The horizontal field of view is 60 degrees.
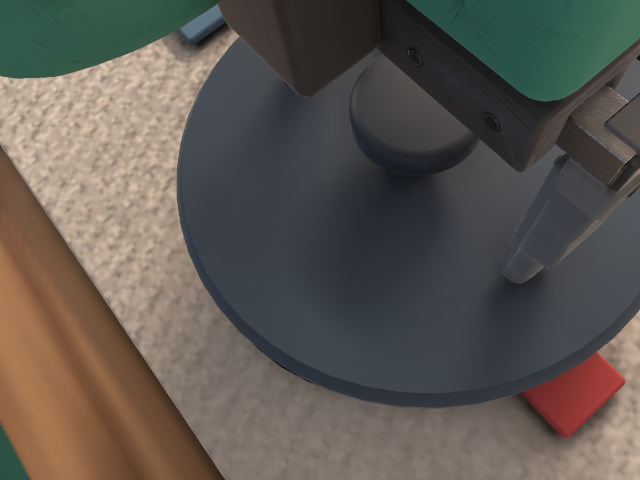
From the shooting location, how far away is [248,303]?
0.201 meters

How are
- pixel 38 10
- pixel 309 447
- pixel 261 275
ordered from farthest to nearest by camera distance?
pixel 309 447 > pixel 261 275 > pixel 38 10

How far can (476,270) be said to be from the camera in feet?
0.639

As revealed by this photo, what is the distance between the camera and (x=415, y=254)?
19.9cm

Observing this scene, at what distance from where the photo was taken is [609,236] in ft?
0.633

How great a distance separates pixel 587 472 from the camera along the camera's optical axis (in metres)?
0.226

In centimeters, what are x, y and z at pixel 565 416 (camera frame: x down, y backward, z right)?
(7.2, -22.7, 10.1)

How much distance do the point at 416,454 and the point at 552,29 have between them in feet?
0.662

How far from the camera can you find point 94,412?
275 mm

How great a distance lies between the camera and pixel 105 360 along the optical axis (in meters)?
0.284

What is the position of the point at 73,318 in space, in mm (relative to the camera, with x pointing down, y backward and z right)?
(42, -294, -131)

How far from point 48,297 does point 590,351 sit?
10.40 inches

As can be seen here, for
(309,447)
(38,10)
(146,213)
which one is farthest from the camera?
(146,213)

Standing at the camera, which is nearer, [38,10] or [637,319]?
[38,10]

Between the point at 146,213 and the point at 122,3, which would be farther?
the point at 146,213

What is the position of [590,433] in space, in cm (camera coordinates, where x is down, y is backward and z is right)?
(8.1, -23.1, 11.3)

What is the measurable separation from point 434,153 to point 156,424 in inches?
7.43

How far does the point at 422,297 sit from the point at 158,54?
230 millimetres

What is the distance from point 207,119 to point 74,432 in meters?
0.168

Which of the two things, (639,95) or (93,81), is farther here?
(93,81)

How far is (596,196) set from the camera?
10.9cm

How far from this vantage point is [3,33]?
89 mm

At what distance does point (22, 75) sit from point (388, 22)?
0.069m
